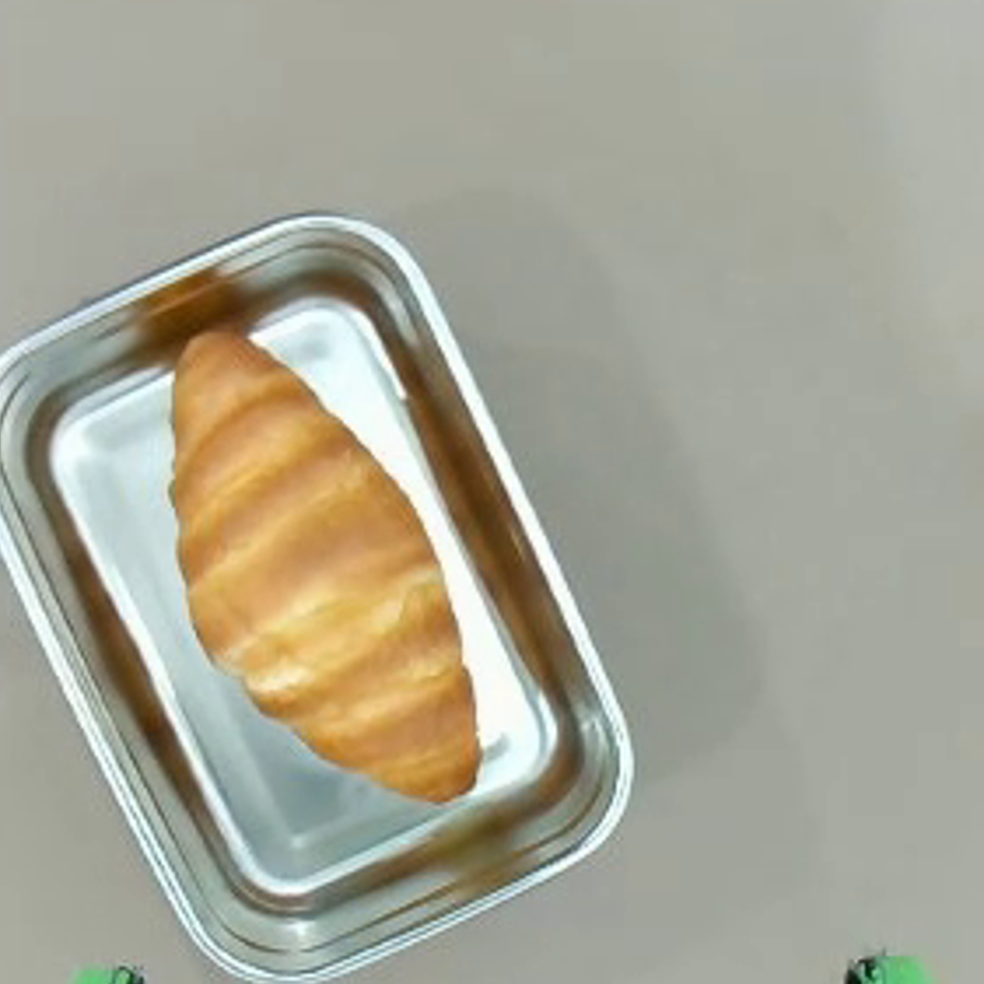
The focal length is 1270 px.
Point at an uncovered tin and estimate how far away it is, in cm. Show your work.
Position in the image: (124, 481)
Edges: (151, 278), (446, 925)
Span in pixels = sqrt((446 - 151)^2 + (925 - 278)^2) = 711 px
Real span ≈ 20.2 cm
Distance from the camera = focal length * real span / span in pixels = 1270 * 20.2 / 711 = 36.1 cm
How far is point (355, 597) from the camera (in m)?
0.330
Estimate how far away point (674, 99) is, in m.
0.370
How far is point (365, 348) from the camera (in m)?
0.366
